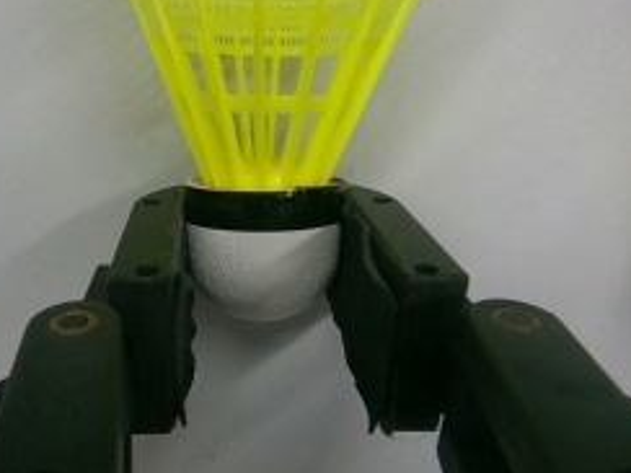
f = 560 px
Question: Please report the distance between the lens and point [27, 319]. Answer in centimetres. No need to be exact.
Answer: 10

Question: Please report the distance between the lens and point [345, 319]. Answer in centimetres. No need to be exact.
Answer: 9

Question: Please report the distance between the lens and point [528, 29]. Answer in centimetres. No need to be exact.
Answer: 13

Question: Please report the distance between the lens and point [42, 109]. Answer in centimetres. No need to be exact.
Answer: 10

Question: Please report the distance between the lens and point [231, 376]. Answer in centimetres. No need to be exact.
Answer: 11

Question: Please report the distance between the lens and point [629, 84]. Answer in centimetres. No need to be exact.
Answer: 13

